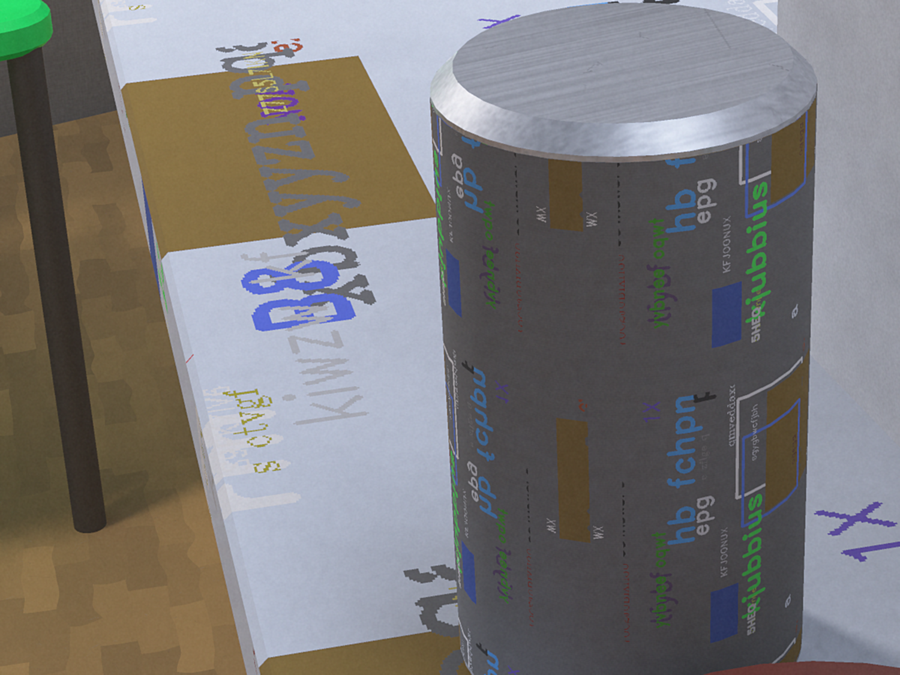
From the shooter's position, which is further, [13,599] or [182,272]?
[13,599]

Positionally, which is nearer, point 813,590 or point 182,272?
point 813,590

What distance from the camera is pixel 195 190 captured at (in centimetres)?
65.8

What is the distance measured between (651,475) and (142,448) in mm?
1717

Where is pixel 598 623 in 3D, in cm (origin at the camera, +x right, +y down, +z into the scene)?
(2.6, 5.1, 40.6)

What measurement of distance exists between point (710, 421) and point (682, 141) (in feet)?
0.170

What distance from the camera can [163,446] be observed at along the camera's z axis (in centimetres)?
208.0

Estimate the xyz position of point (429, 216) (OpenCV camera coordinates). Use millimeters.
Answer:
(-6, -33, 634)

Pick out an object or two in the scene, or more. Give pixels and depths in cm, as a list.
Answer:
- can [626,338]: 37.9 cm

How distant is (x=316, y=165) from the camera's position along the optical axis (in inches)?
26.38

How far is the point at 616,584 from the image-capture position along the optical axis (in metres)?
0.401

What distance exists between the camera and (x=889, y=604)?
1.499 feet

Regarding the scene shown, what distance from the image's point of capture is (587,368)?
0.383 metres

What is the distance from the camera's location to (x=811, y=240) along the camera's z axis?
0.396m

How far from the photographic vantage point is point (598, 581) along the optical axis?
15.81 inches

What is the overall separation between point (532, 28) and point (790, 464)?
9.0cm

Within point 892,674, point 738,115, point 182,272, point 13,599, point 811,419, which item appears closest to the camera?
point 738,115

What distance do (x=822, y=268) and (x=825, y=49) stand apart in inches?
2.11
